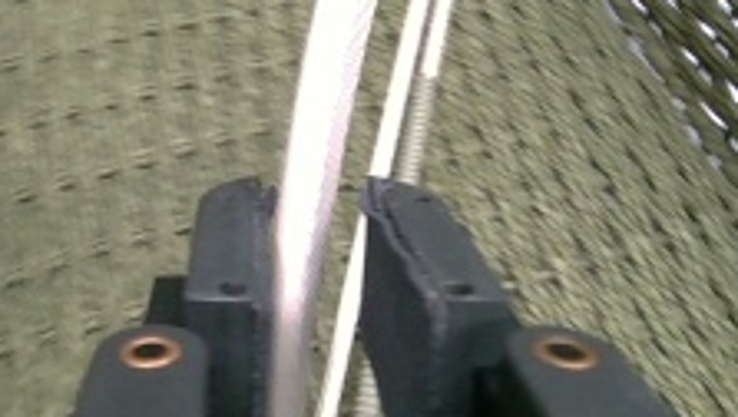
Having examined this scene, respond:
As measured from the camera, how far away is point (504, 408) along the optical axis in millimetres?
74

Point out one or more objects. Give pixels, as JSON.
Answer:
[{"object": "cream plastic hanger", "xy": [332, 100]}]

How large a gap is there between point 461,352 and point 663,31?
22.3 centimetres

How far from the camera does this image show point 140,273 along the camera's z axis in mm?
207

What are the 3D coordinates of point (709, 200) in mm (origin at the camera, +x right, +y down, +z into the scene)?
(105, -3, 248)

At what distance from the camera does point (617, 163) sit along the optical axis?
9.81 inches

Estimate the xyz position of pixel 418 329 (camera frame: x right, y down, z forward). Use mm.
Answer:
(5, 13, 81)

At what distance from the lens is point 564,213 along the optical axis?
0.781 ft

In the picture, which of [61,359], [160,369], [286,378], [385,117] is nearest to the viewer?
[160,369]

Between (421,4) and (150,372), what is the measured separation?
0.701 feet

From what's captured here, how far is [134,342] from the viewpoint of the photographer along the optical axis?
0.07 metres

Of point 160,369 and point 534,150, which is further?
point 534,150

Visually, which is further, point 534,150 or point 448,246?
point 534,150

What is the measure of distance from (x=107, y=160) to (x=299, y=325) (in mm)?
158

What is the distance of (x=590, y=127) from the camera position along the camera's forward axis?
25.5 cm

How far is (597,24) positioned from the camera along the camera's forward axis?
27.7cm

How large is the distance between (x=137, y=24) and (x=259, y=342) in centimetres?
20.3

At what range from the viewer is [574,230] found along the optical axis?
236mm
